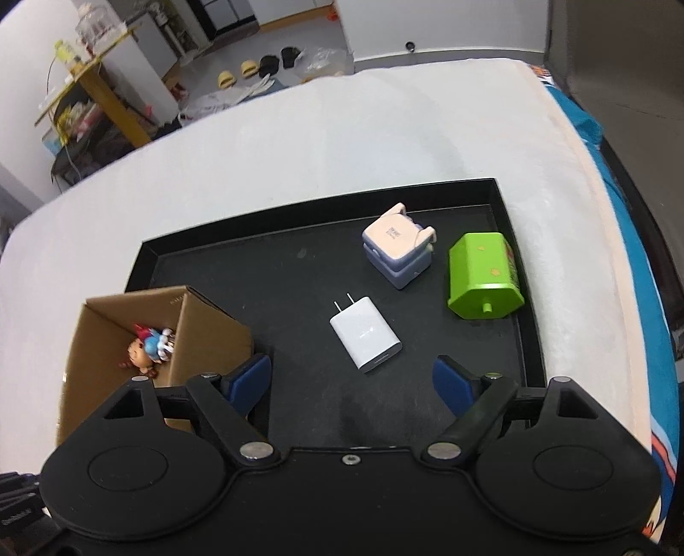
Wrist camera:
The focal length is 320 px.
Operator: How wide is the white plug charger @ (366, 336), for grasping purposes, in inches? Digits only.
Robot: 1.4
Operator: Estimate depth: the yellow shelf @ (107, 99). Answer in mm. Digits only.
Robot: 818
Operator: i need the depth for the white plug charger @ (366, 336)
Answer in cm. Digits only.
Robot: 23.7
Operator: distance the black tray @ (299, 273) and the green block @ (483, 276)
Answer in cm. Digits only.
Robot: 16.9
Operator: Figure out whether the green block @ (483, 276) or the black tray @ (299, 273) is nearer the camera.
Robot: green block
